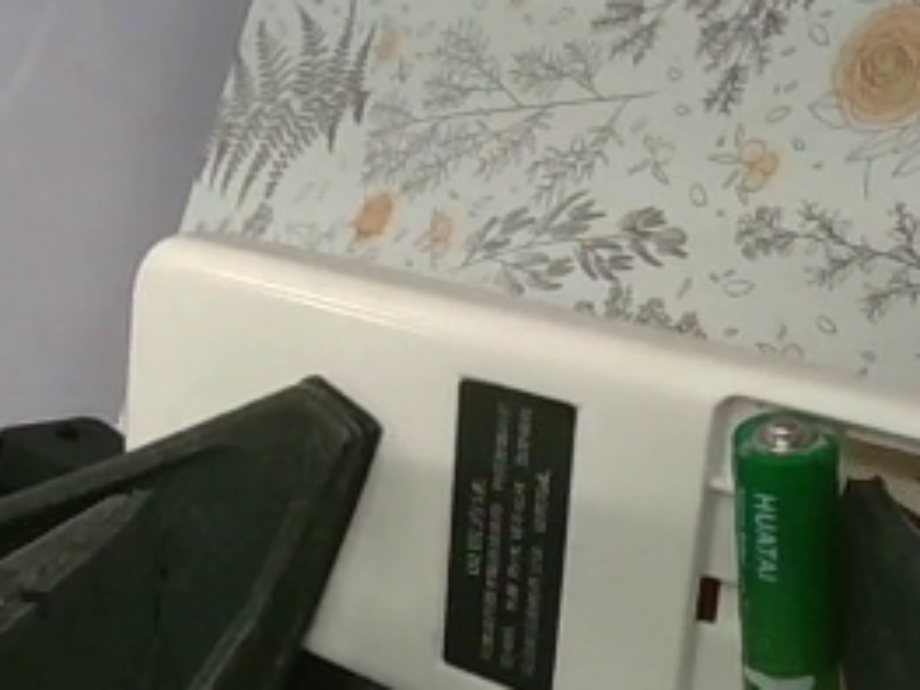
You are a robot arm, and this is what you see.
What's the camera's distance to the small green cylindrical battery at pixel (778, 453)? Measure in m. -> I'd estimate 0.13 m.
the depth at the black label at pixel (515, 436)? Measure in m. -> Approximately 0.16 m.
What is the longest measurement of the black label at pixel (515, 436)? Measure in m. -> Roughly 0.04 m.
